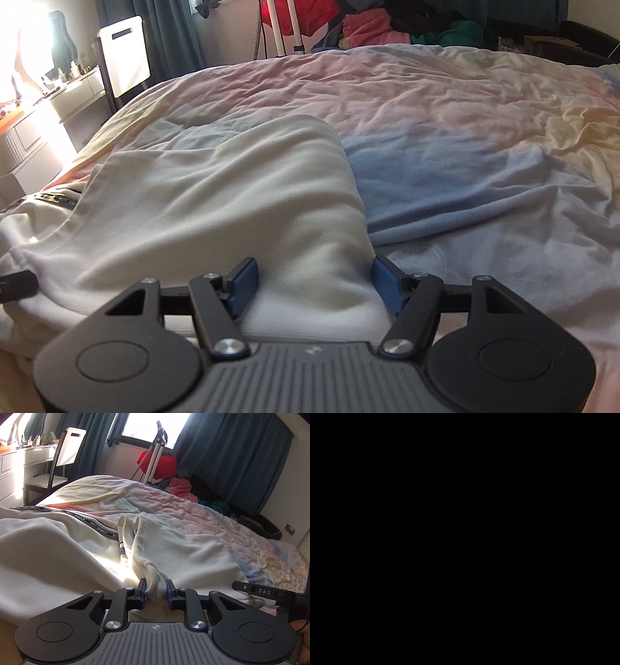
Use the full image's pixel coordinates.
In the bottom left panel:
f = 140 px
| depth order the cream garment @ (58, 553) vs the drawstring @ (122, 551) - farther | drawstring |
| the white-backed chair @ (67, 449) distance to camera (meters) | 0.847 |
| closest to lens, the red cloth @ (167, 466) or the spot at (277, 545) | spot at (277, 545) |
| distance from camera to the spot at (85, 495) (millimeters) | 399 |
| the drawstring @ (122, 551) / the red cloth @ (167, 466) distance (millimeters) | 1282 |
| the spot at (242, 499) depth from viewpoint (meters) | 1.718 |
